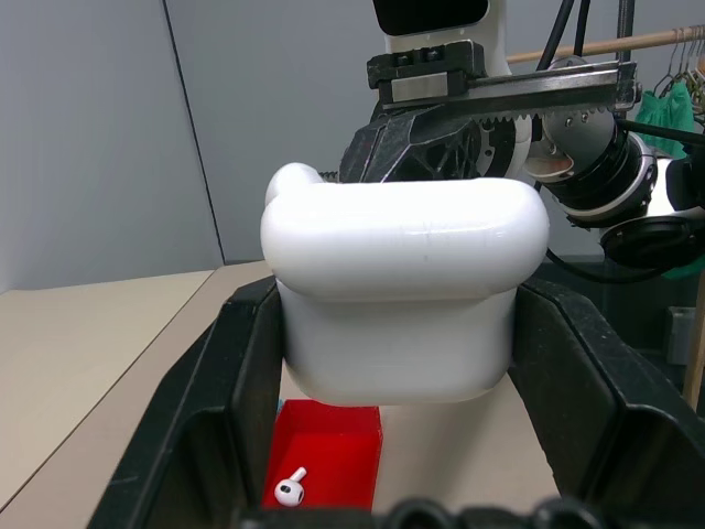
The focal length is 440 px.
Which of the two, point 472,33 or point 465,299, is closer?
point 465,299

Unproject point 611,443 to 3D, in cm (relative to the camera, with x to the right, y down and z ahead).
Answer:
(3.7, 2.6, 6.1)

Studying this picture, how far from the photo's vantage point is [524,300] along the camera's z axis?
8.6 cm

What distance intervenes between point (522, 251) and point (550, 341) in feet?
0.06

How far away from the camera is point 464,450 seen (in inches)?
12.20

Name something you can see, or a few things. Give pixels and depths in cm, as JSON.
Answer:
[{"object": "case", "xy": [403, 289], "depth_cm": 7.5}]

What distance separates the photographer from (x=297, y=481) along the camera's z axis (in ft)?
0.96

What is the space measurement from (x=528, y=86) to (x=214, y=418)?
0.394 feet

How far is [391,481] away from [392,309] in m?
0.25

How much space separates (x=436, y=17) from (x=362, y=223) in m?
0.12

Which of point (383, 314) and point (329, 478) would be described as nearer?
point (383, 314)

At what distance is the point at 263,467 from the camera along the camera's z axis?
2.92 inches

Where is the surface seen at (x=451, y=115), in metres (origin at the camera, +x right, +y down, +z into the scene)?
(0.028, -0.044, 0.126)

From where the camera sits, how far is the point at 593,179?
0.903 ft

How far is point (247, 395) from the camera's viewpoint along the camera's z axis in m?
0.07

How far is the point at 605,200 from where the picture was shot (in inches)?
11.35

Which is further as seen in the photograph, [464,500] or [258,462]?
[464,500]

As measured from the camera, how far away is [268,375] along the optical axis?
0.08 meters
